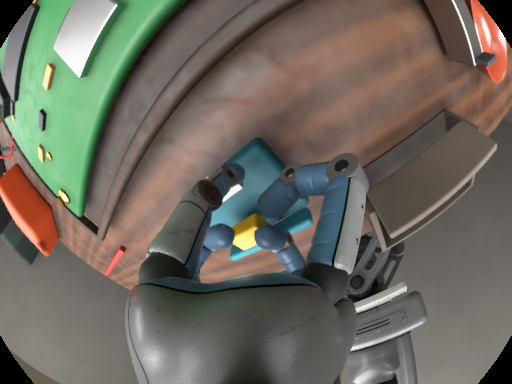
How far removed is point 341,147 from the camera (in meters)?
0.152

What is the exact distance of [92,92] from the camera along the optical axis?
7.5cm

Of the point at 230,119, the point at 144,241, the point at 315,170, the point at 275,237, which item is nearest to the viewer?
the point at 315,170

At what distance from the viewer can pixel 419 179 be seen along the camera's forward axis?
10.3 cm

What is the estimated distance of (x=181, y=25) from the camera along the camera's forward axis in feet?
0.245

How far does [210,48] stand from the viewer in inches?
2.98

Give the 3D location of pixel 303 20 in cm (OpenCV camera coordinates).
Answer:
(3.6, -12.9, 8.5)

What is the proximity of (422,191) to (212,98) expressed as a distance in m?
0.188

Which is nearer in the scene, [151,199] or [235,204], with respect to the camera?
[235,204]

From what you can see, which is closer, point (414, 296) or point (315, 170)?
point (315, 170)

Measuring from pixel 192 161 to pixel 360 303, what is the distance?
369mm

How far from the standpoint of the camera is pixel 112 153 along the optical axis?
13.7cm

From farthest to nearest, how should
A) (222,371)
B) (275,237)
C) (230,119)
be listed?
(230,119) → (275,237) → (222,371)

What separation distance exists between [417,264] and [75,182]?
5.091 feet

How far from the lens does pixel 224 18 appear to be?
0.074m

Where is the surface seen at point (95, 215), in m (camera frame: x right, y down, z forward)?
(-0.261, 0.038, 0.202)

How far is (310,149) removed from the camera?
15.6 centimetres

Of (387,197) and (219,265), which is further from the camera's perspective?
(219,265)

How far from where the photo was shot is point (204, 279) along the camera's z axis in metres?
0.344

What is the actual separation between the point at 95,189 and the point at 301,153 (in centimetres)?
25.9

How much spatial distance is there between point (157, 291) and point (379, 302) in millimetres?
399

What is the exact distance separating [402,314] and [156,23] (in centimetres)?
49.8

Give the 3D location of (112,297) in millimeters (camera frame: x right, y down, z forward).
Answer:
(-1395, 1026, 1093)
